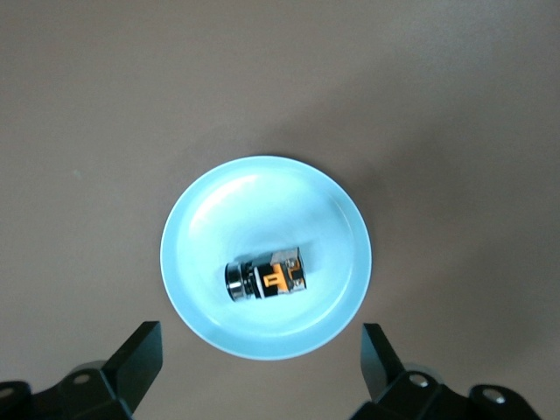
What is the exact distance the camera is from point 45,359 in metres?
0.337

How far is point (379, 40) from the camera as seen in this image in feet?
0.924

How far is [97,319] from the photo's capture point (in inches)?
12.94

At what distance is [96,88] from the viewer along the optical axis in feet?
0.961

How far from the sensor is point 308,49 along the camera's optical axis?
0.284 m

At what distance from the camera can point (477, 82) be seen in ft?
0.936

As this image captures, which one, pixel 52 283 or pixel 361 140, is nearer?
pixel 361 140

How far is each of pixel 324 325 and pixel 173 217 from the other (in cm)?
16.7

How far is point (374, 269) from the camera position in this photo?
1.032 feet

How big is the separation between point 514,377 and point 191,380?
31.8 cm

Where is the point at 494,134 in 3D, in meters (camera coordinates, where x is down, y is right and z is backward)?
(-0.069, 0.184, -0.292)

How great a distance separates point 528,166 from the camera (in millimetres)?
296

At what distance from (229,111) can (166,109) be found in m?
0.055

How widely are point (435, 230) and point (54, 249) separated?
1.164 ft

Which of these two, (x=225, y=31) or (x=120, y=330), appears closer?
(x=225, y=31)

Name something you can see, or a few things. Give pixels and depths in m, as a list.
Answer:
- plate [201, 218]: 0.301 m
- switch [267, 277]: 0.280 m

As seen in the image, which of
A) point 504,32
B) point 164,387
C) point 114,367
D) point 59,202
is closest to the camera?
point 114,367

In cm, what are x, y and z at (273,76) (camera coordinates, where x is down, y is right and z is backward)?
(-11.7, -0.8, -28.8)
